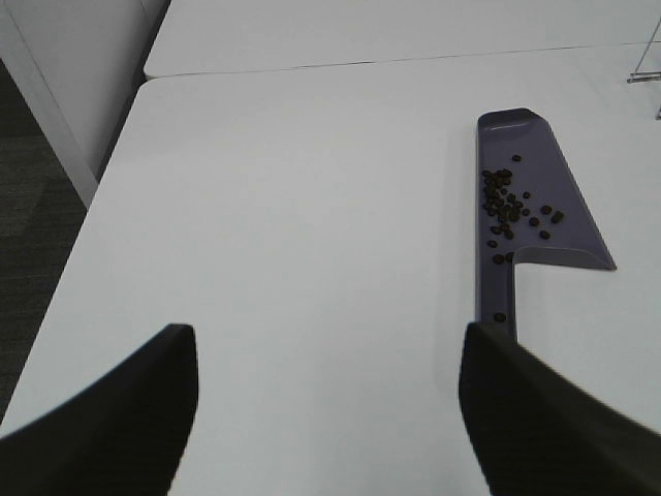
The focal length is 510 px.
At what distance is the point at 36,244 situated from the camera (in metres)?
1.45

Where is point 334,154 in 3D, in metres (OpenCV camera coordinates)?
(0.006, -0.077, 0.552)

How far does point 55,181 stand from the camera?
5.287ft

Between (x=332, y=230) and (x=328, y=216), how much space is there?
0.02m

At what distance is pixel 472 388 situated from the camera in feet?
0.37

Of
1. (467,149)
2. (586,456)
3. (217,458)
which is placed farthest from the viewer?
(467,149)

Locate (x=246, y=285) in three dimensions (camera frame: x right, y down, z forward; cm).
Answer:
(-7.2, 5.3, 44.8)

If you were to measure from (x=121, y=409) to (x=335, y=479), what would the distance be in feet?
0.98

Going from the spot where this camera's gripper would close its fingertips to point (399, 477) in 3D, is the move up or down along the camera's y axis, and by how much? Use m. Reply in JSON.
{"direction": "down", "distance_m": 0.136}

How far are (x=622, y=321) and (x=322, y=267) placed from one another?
24.5 cm

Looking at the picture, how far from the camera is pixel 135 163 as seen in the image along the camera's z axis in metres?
0.56

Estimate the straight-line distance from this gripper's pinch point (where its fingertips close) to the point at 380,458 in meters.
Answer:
0.26

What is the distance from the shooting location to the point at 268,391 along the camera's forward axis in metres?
0.39

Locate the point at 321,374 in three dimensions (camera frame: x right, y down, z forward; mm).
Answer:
(-5, 114, 391)

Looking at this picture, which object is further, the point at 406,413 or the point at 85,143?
the point at 85,143

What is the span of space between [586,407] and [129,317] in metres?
0.41

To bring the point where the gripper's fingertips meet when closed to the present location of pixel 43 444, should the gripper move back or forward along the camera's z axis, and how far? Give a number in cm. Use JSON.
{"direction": "back", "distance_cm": 5.1}

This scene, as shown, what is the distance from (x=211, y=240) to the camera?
19.08 inches

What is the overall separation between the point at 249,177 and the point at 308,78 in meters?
0.18

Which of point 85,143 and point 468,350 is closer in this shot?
point 468,350

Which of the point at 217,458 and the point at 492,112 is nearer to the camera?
the point at 217,458

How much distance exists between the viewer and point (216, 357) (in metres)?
0.41

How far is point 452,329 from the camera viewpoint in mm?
409

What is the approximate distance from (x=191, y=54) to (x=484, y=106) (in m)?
0.39

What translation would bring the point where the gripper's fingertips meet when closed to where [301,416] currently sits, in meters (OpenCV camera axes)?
(-0.020, 0.107, 0.250)

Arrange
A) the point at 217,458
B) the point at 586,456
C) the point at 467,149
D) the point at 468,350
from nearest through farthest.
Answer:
the point at 586,456 → the point at 468,350 → the point at 217,458 → the point at 467,149

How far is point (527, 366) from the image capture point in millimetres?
96
